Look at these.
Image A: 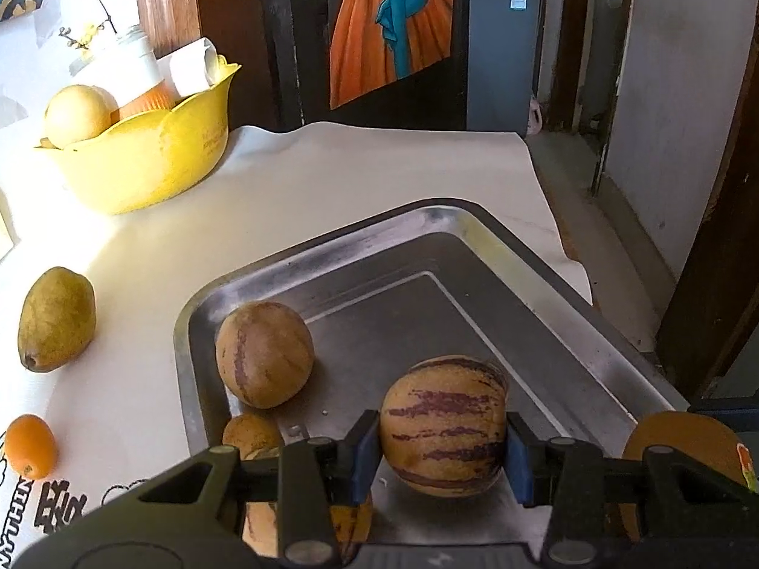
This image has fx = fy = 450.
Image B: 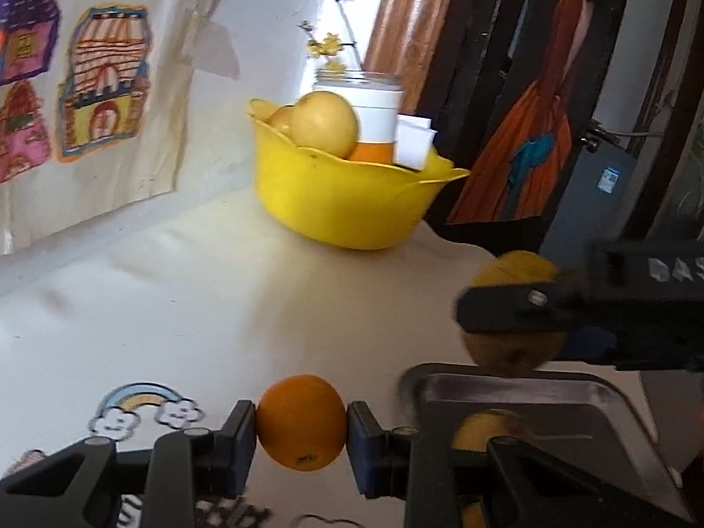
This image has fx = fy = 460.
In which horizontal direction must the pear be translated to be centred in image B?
Left.

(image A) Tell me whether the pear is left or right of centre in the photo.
Left.

